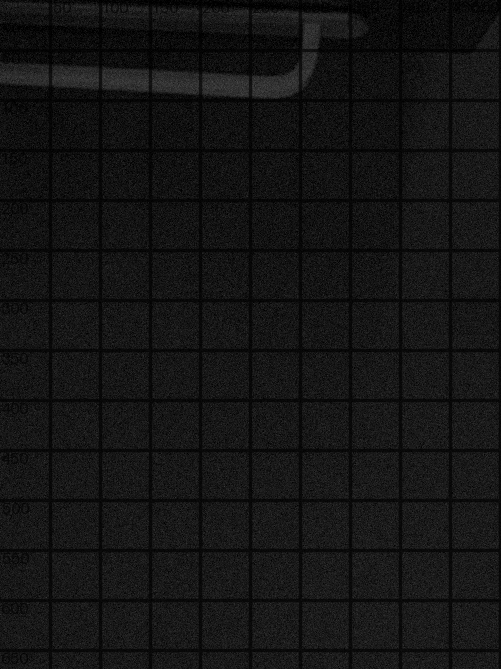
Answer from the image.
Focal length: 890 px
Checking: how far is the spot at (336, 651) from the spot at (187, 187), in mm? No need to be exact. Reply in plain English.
It's about 287 millimeters.
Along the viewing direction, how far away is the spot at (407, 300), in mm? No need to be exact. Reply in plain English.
It's about 525 millimeters away.
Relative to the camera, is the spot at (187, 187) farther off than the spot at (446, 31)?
yep
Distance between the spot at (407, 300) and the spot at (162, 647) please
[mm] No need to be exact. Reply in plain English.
Straight line: 253 millimeters.
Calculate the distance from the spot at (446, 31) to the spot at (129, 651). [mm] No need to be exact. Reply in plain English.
Approximately 390 millimeters.
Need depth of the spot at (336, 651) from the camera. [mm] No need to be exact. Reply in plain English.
530 millimeters from the camera.
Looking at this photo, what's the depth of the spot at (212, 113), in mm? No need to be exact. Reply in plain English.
That's 533 millimeters.
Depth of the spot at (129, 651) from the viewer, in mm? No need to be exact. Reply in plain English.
It's roughly 540 millimeters from the lens.
